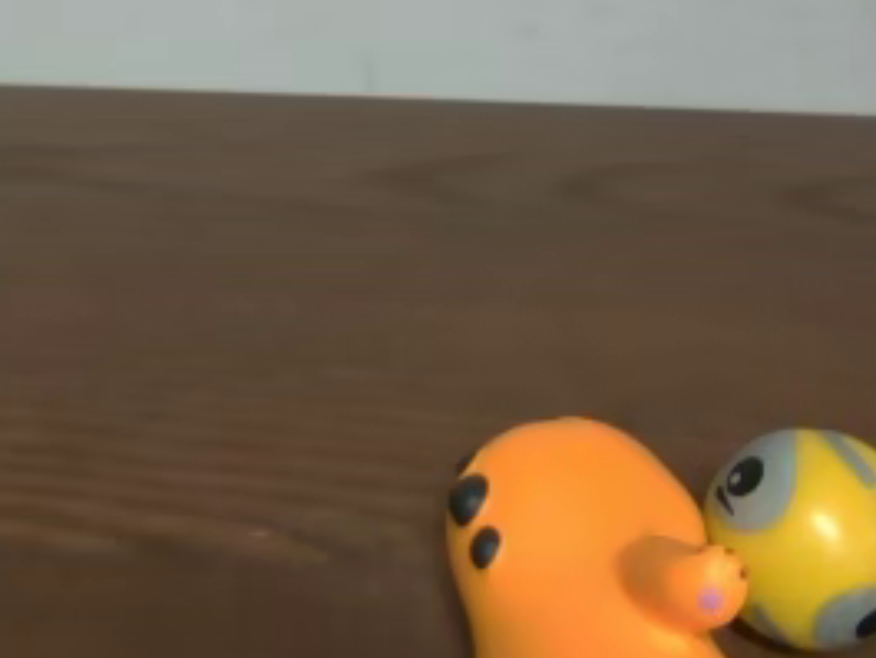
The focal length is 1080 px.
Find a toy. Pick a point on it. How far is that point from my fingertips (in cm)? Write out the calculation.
Where the fingertips would meet: pixel (428, 647), depth ≈ 9.5 cm
Toy: pixel (811, 507), depth ≈ 28.0 cm
Forward = object depth - fingertip depth = 28.0 - 9.5 = 18.5 cm
Right of the fingertips ≈ 9.8 cm
Down from the fingertips ≈ 2.9 cm
Distance = sqrt(forward^2 + right^2 + down^2) = sqrt(18.5^2 + 9.8^2 + 2.9^2) = 21.1 cm
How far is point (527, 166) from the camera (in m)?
0.54
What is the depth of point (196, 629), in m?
0.30
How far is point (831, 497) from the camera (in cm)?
28.1
